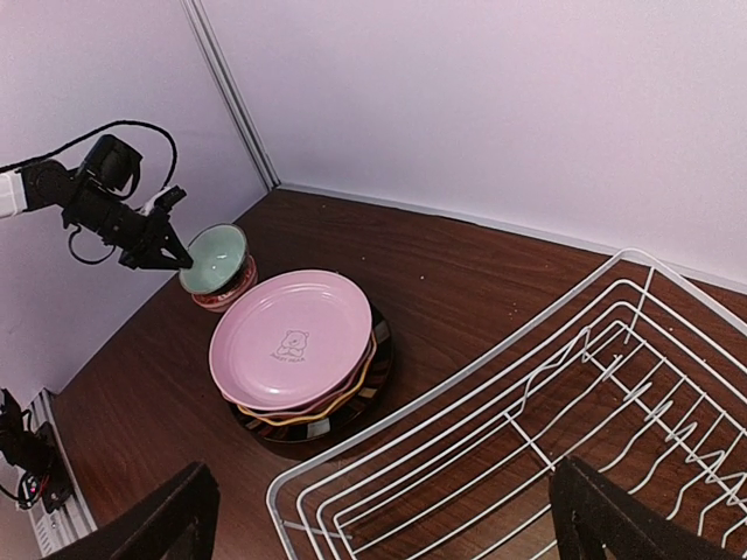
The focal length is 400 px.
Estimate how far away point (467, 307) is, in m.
0.493
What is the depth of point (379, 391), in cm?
43.9
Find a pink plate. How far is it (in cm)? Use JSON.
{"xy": [292, 338], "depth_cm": 45.8}
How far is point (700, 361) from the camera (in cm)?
30.7
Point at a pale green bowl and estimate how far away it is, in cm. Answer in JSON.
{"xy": [216, 250], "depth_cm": 56.8}
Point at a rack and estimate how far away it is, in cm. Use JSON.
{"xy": [619, 379], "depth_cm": 36.0}
